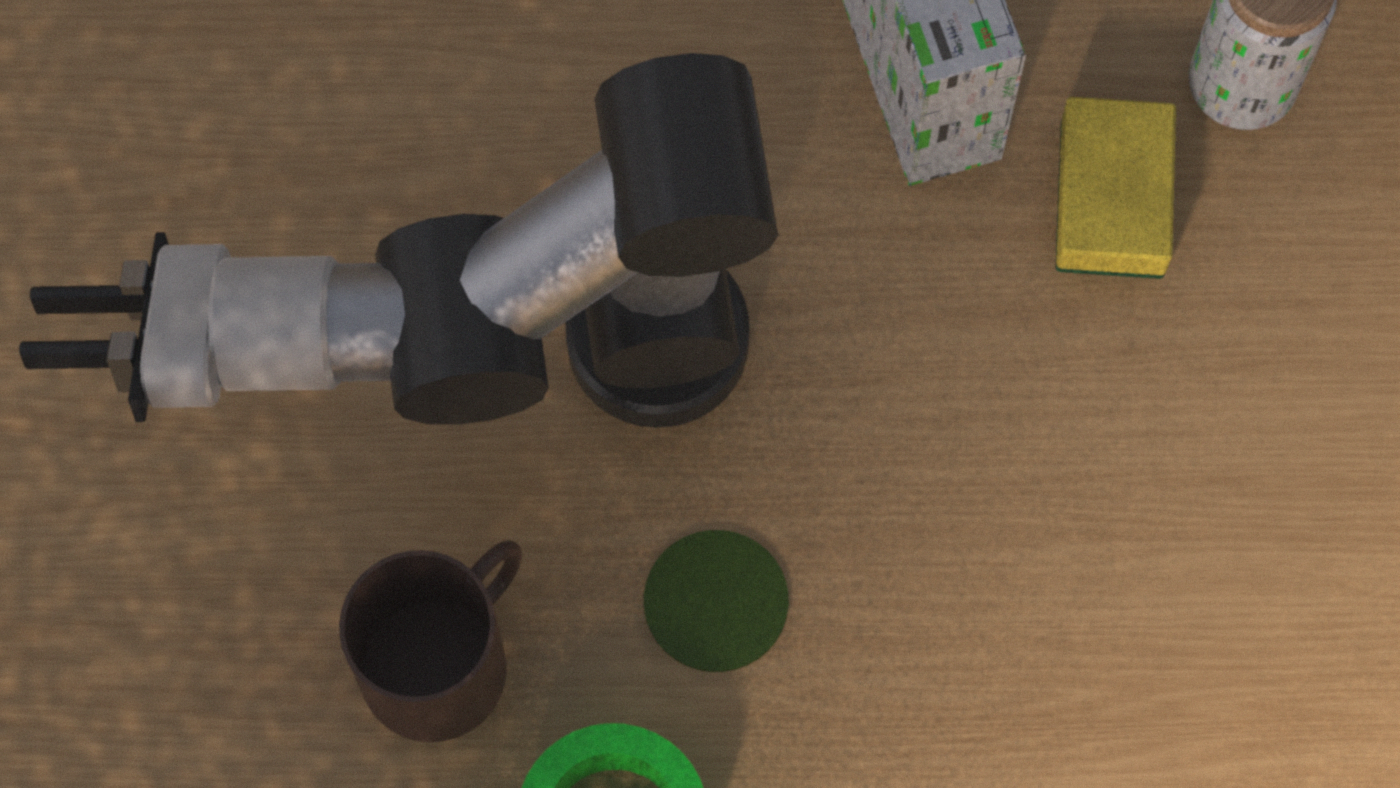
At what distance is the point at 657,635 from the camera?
1.87 metres

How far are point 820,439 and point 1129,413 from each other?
192 millimetres

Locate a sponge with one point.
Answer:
(1116, 188)

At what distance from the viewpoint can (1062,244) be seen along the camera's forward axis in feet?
6.29

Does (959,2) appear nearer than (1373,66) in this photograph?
Yes

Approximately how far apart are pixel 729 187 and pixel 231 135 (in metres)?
0.47

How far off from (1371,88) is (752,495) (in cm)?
48.2

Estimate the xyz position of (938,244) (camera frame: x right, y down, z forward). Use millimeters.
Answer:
(150, -94, 1954)

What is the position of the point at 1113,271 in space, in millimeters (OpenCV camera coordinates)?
(258, -76, 1939)

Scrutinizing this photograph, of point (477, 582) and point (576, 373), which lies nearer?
point (477, 582)

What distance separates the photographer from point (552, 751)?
5.916 feet

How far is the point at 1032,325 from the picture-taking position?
193.7 cm

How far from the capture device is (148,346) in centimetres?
171.2

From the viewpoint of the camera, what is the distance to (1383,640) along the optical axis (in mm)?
1873

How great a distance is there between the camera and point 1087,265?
193.3 centimetres

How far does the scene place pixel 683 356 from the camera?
182.2 centimetres

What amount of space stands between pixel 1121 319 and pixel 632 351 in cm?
33.3
